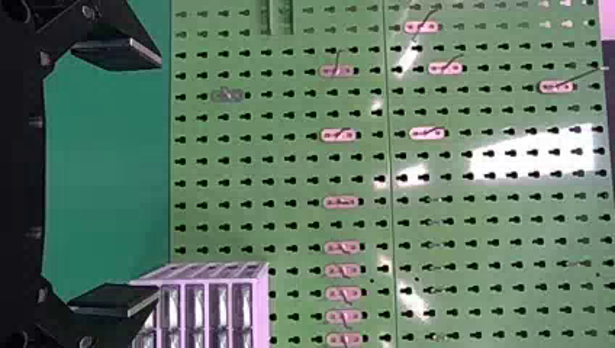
* **point [467, 168] camera distance (millimeters):** 696
* **range to point [182, 116] (millimeters):** 725
* **point [476, 215] depth (millimeters):** 690
